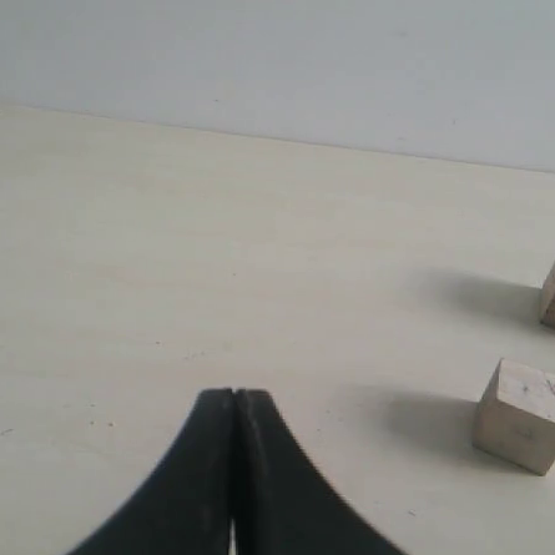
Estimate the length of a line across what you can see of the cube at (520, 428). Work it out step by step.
Physical span ≈ 5.2 cm
Opposite edges: (507, 459), (545, 373)
Span in pixels = √((545 − 507)² + (459 − 373)²) = 94 px
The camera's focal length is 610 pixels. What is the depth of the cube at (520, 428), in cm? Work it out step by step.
Distance from the camera = focal length × physical span / span in pixels = 610 × 5.2 / 94 = 33.7 cm
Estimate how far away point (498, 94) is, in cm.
63.1
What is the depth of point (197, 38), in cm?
61.2
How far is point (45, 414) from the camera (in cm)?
33.2
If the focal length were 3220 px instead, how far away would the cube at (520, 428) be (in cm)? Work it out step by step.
Distance from the camera = focal length × physical span / span in pixels = 3220 × 5.2 / 94 = 178.1 cm
